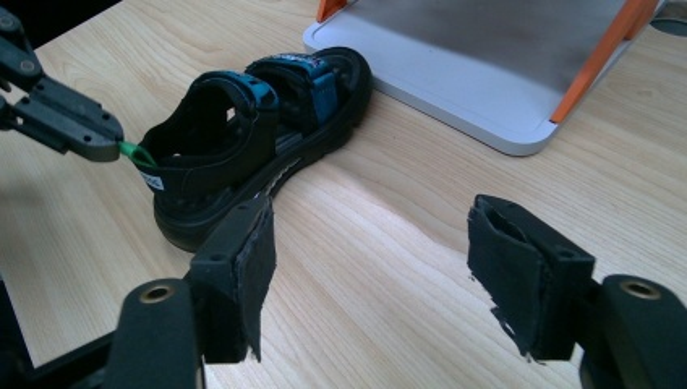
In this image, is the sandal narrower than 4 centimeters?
No.
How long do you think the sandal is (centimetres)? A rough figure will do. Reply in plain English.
close to 18 centimeters
